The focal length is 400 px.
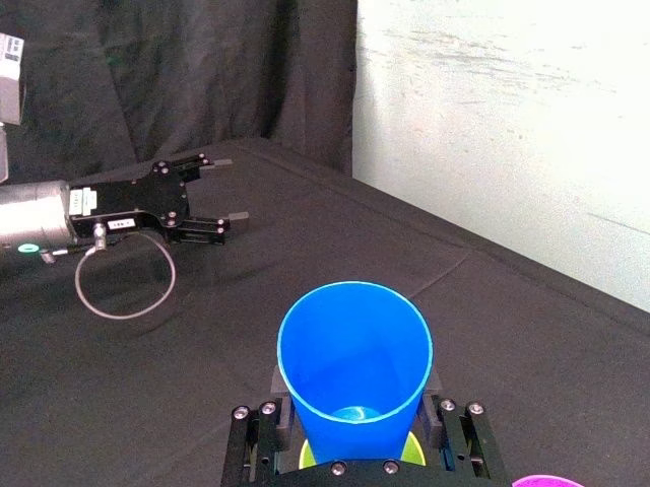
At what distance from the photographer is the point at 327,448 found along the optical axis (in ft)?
0.51

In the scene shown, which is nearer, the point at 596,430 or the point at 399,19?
the point at 596,430

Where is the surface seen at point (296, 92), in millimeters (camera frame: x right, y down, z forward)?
(-72, -344, 873)

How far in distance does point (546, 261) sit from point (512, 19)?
42.2cm

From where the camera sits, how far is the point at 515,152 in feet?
2.35

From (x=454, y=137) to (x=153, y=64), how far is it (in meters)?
0.58

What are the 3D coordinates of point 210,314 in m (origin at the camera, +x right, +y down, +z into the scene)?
(-0.122, 0.067, 0.414)

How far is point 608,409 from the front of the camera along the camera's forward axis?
312mm

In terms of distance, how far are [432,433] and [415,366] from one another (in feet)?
0.09

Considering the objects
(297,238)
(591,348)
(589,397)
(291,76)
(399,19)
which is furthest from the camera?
(291,76)

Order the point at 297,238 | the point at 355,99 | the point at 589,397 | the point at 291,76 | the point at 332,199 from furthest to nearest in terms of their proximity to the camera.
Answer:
1. the point at 355,99
2. the point at 291,76
3. the point at 332,199
4. the point at 297,238
5. the point at 589,397

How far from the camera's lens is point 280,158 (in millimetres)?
762

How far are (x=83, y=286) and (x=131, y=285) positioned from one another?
0.06 meters

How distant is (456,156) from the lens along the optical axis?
2.678ft

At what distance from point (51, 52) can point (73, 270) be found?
1.243 ft

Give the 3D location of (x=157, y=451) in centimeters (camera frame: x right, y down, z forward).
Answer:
(-12.7, 15.0, 29.4)

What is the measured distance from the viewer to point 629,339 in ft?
1.21

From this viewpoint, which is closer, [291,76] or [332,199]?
[332,199]

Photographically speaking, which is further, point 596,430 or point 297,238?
point 297,238

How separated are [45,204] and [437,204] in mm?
756

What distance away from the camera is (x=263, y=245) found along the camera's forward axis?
0.52 metres

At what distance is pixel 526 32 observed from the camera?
0.63m

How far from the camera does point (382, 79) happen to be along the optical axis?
2.930 feet
